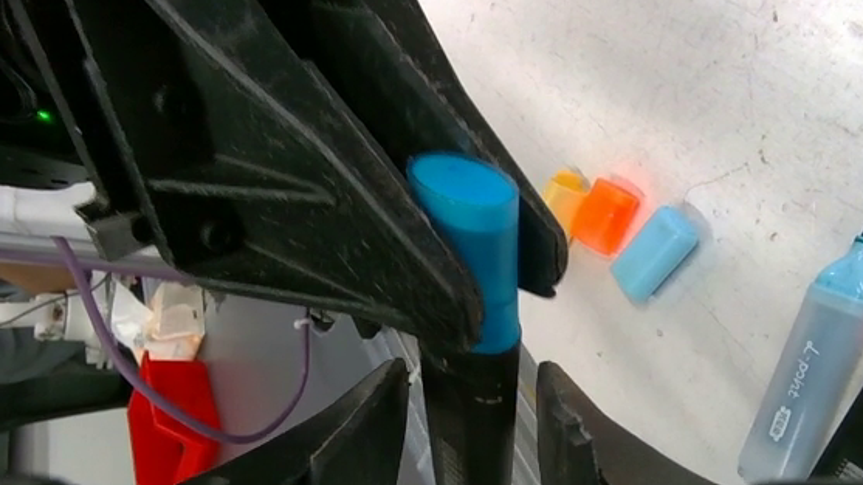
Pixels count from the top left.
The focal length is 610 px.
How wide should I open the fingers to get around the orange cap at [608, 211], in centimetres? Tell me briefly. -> Roughly 2.5 centimeters.
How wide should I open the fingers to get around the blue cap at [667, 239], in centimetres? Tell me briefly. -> Roughly 2.2 centimeters.
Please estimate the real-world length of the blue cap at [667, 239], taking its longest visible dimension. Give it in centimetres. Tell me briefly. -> 4.1 centimeters.
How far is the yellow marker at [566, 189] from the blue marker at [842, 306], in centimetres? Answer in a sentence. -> My estimate is 14.5 centimeters.
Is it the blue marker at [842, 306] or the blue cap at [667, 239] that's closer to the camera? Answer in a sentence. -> The closer one is the blue marker.
